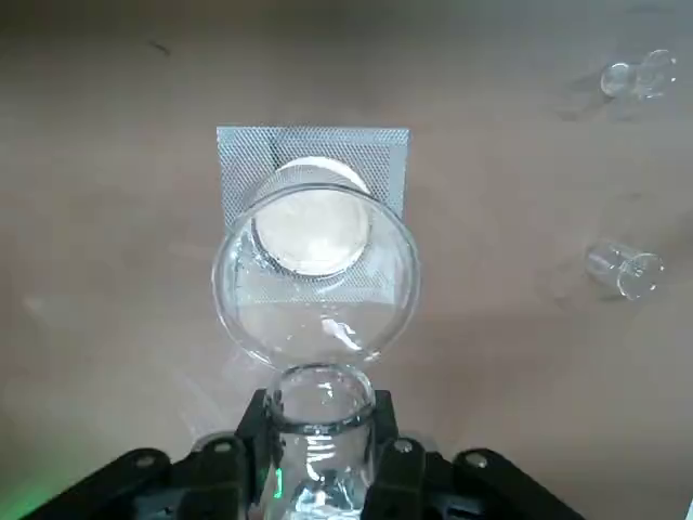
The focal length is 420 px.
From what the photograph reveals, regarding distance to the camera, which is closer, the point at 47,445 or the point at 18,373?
the point at 18,373

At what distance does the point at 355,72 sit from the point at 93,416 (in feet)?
1.539

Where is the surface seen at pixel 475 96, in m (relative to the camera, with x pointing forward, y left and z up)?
(0.409, -0.125, 0.161)

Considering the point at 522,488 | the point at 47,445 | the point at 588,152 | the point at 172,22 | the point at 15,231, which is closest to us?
the point at 522,488

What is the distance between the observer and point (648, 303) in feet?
1.684

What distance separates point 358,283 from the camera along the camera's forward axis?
313 mm

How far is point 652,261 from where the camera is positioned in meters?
0.491

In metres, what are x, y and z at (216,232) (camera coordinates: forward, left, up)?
(0.422, 0.133, 0.030)

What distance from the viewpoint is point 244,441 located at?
0.112m

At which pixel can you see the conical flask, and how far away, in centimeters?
[315, 275], 30.5 centimeters

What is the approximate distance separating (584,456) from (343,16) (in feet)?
2.078

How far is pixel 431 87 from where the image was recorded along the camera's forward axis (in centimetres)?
40.1

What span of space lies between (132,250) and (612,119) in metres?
0.510

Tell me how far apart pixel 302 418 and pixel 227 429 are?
41.5cm

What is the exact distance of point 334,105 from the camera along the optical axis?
1.294 ft

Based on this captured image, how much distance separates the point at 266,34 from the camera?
369 mm

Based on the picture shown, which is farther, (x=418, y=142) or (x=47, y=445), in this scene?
(x=47, y=445)

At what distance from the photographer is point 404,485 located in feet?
0.286
